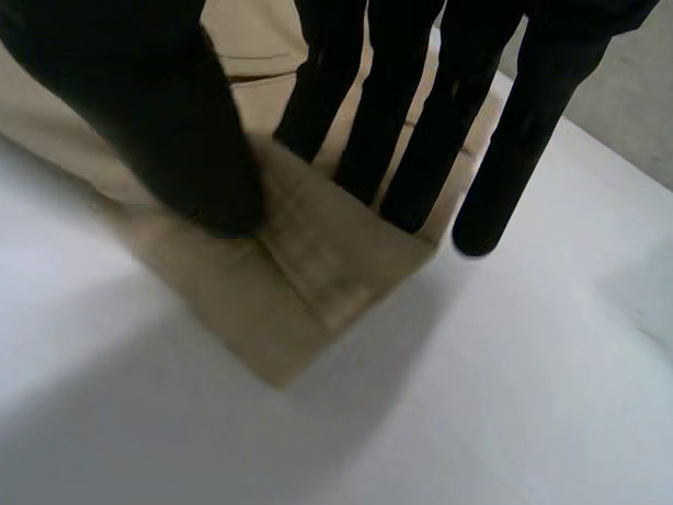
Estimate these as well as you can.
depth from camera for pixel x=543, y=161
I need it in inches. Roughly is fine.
approximately 15 inches
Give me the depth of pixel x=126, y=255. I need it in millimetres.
approximately 135 millimetres
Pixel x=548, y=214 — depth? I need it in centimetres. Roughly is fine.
approximately 30 centimetres
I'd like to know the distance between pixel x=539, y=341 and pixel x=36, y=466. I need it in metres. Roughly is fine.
approximately 0.19 metres
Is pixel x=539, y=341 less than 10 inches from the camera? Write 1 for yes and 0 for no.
1
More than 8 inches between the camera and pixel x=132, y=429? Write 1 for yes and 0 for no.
0
